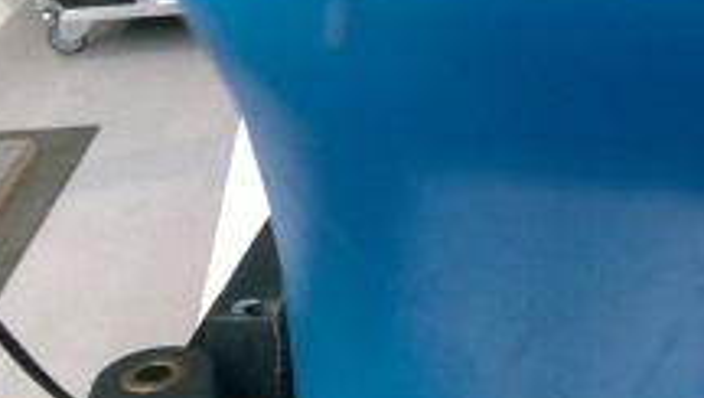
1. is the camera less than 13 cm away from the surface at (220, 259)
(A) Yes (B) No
(B) No
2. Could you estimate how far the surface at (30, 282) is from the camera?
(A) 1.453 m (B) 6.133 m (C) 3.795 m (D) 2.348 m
(A) 1.453 m
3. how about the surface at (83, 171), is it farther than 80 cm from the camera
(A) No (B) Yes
(B) Yes
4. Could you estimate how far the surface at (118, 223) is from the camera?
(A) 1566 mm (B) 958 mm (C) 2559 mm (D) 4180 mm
(A) 1566 mm
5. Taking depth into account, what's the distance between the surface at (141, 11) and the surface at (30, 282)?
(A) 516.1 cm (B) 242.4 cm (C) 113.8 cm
(C) 113.8 cm
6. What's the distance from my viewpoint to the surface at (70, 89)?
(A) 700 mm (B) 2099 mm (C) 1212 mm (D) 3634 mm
(B) 2099 mm
